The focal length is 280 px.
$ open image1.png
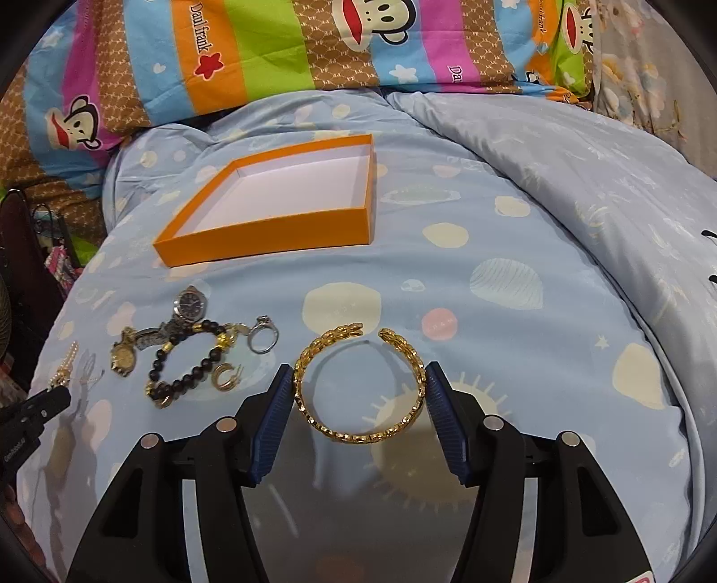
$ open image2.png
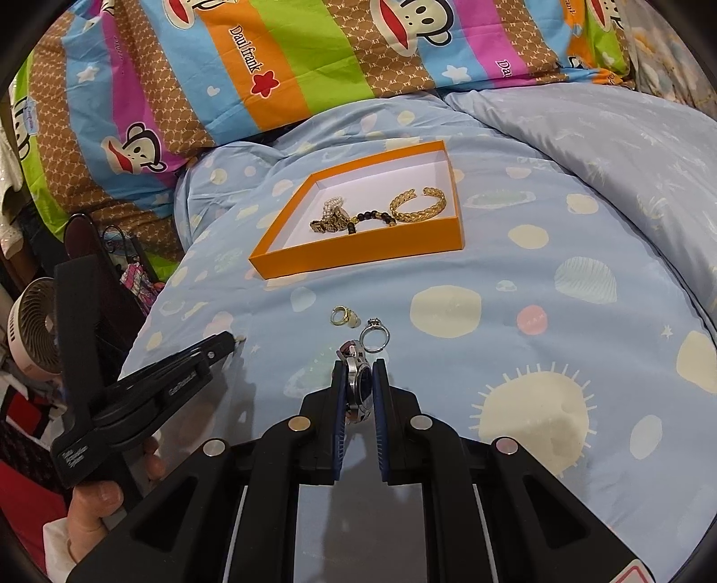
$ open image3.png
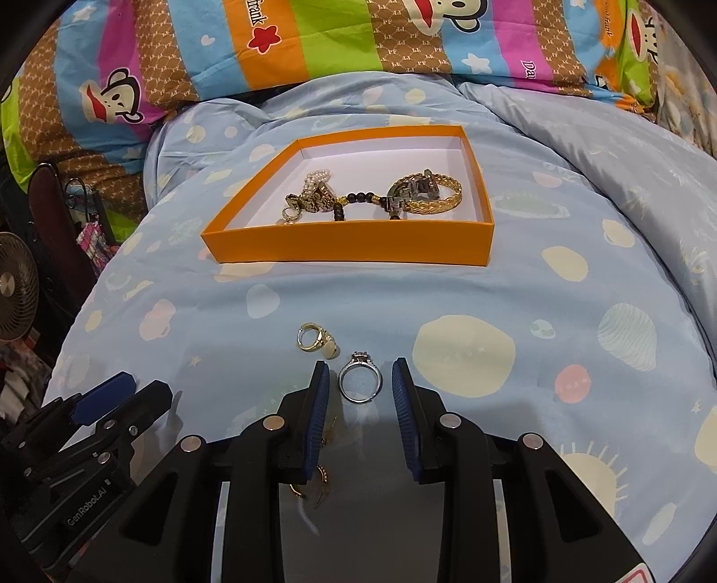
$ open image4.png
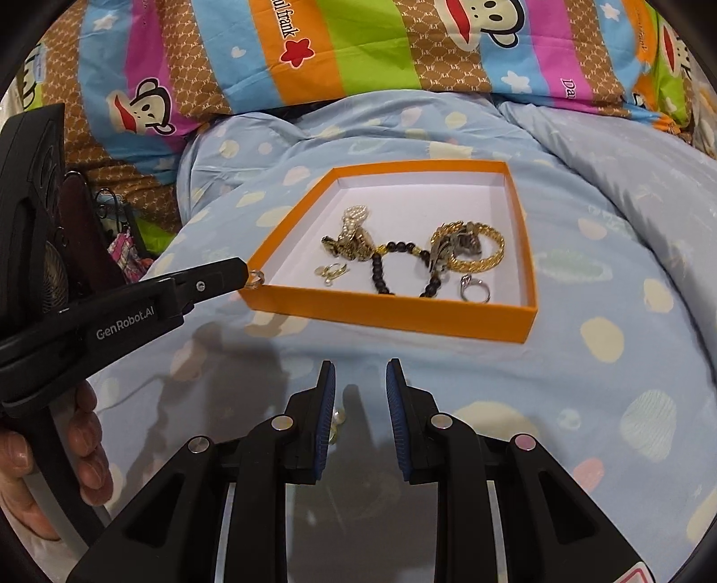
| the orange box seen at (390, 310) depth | 0.156 m |
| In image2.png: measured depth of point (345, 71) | 0.462 m |
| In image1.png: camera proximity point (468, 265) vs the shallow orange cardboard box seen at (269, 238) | point (468, 265) |
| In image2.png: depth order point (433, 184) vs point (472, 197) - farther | point (433, 184) |
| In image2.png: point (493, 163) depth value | 0.284 m |
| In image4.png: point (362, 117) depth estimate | 0.436 m |
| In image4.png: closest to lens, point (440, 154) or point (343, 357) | point (343, 357) |
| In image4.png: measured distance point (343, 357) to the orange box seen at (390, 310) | 0.040 m |
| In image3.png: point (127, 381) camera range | 0.135 m |
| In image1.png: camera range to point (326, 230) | 0.194 m |
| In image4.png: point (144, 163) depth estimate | 0.473 m |
